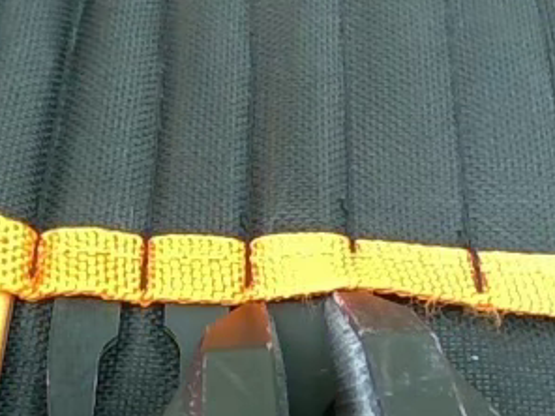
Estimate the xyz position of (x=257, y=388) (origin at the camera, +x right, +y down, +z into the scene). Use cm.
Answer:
(-0.2, 1.8, 7.3)

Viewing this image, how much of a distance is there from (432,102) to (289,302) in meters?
0.04

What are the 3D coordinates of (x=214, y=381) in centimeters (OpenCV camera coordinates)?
(-0.6, 1.8, 7.4)

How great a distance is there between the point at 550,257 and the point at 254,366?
5.1 centimetres

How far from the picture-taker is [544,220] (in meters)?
0.11

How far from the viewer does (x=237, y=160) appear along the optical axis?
0.355ft

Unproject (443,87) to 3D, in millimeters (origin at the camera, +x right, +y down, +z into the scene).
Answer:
(26, -19, 119)

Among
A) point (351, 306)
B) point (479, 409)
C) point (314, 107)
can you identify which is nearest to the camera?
point (479, 409)

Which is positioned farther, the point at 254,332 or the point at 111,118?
the point at 111,118

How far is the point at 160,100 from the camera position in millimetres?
111

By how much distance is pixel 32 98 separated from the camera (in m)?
0.11

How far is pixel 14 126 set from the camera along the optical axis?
0.10m

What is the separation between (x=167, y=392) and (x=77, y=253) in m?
0.02

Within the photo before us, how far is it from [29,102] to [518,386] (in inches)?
3.07

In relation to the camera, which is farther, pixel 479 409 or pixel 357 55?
pixel 357 55

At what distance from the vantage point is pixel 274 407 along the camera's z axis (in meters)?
0.07

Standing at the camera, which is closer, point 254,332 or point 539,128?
point 254,332

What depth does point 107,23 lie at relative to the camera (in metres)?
0.12

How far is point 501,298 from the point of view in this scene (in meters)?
0.10

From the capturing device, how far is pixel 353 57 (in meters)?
0.12

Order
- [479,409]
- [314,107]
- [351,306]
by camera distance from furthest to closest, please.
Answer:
1. [314,107]
2. [351,306]
3. [479,409]
